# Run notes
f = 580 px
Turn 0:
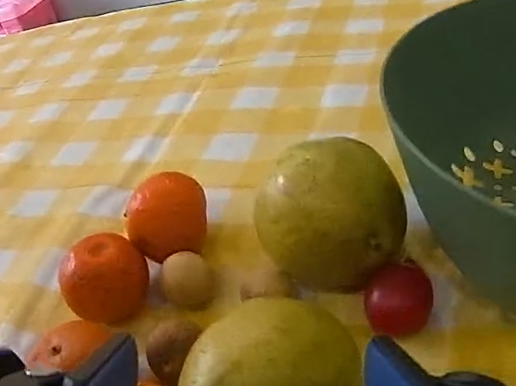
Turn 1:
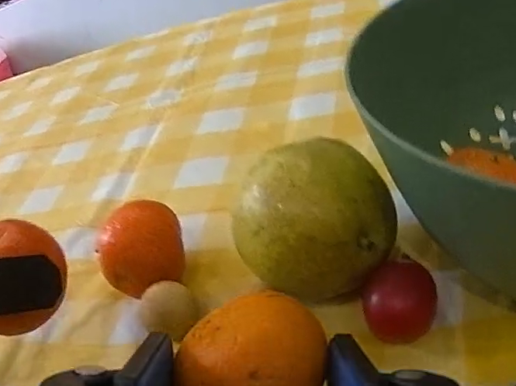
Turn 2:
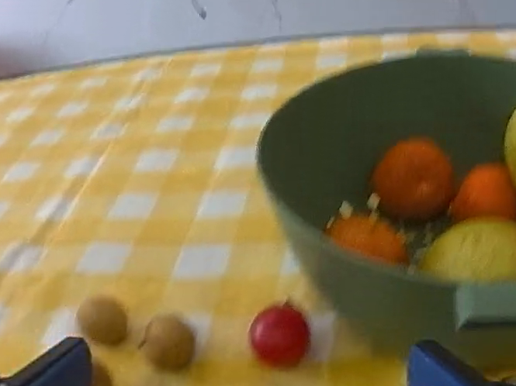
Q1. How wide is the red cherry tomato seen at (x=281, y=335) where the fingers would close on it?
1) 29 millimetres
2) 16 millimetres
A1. 1)

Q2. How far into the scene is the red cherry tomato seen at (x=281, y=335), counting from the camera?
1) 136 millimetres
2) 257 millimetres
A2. 2)

